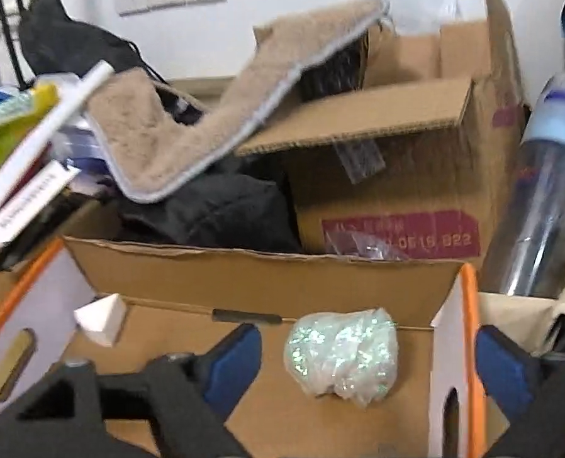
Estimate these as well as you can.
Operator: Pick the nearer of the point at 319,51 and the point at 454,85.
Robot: the point at 454,85
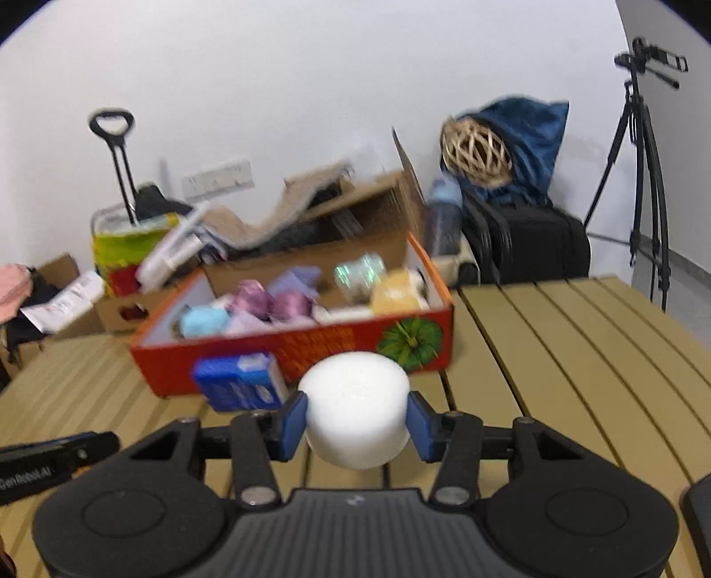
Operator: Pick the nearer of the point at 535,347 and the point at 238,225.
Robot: the point at 535,347
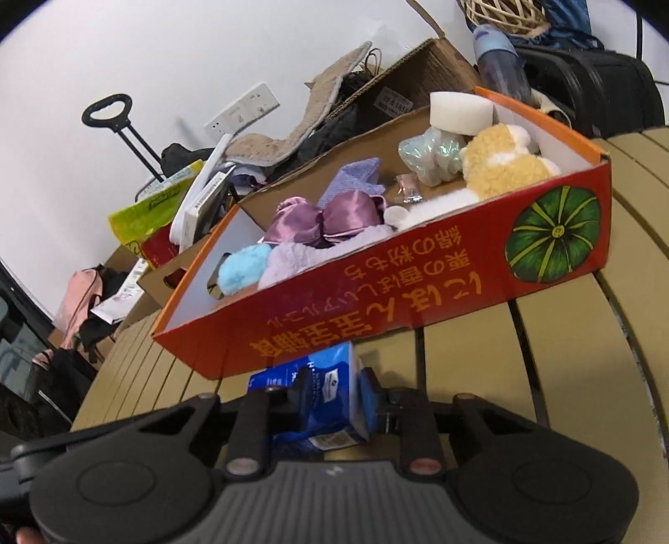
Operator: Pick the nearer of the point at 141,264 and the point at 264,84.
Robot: the point at 264,84
